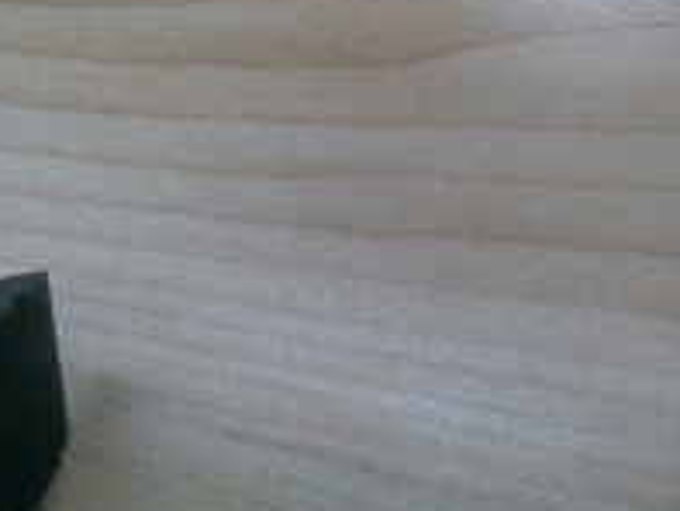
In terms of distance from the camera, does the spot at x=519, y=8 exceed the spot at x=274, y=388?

Yes.

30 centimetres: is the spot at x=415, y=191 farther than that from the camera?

No.

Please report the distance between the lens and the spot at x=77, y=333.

10.5 centimetres.

